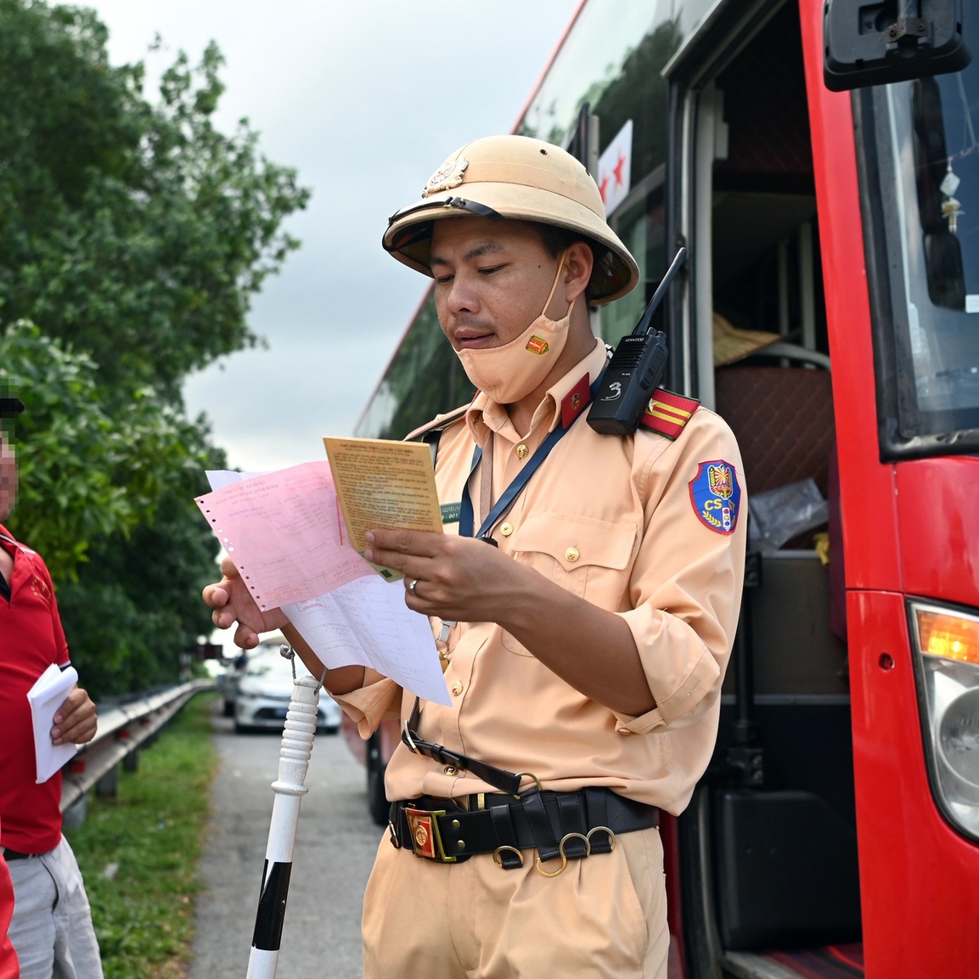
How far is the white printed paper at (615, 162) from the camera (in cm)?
450.8
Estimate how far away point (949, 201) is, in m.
2.814
